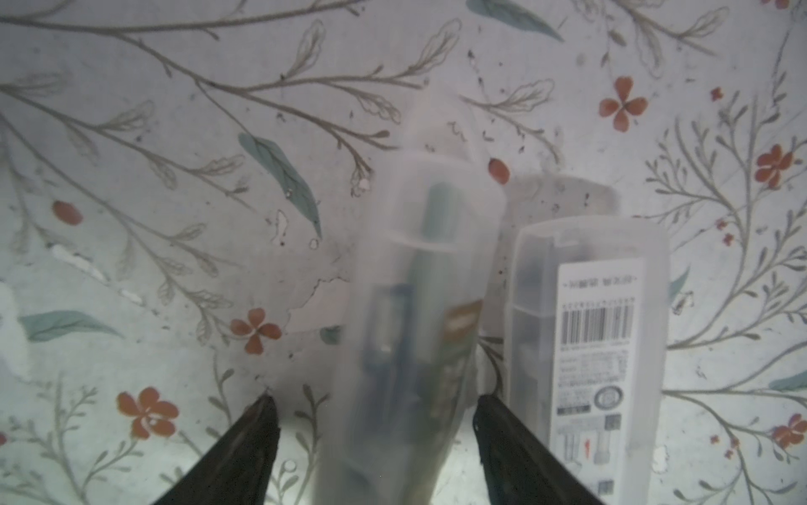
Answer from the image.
side shift to align with the paper barcode label @ (x=598, y=312): Right: 2.4 inches.
the paper barcode label @ (x=598, y=312) z-depth: 3.2 inches.
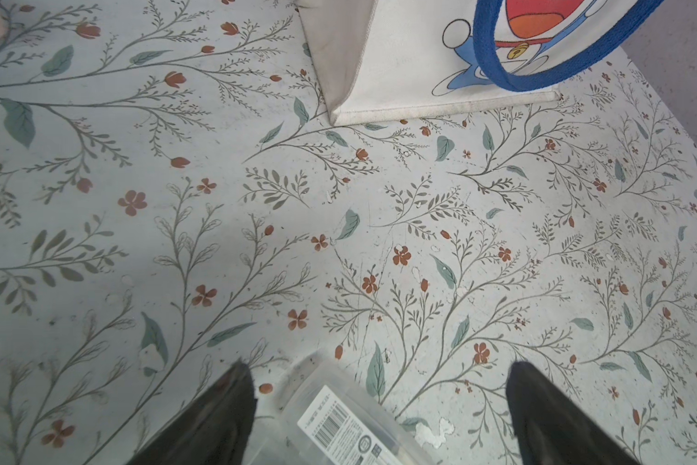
side shift to align with the paper barcode label @ (x=330, y=423): Left: 1.4 inches.
the paper barcode label @ (x=330, y=423) z-depth: 7.2 inches.
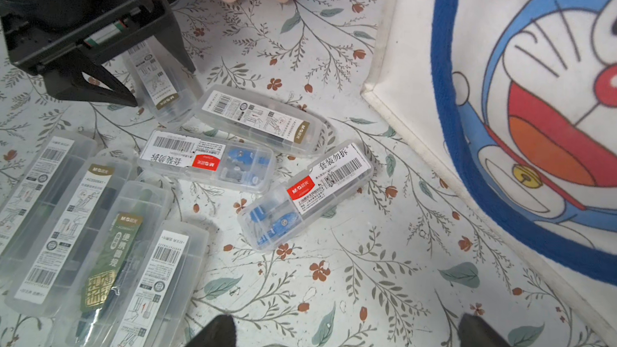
side shift to align with the canvas bag @ (x=557, y=77): Right: 4.1 inches.
the canvas bag @ (x=557, y=77) z-depth: 5.5 inches.
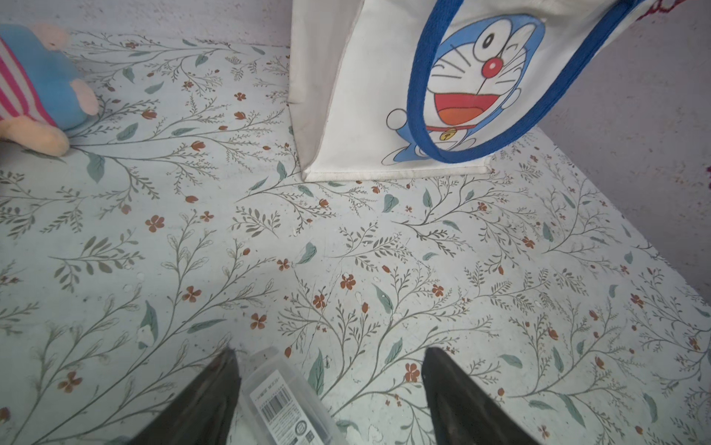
side shift to align with the paper barcode label @ (x=290, y=427): Left: 1.3 inches.
the blue strap handle @ (x=416, y=108) z-depth: 8.9 inches.
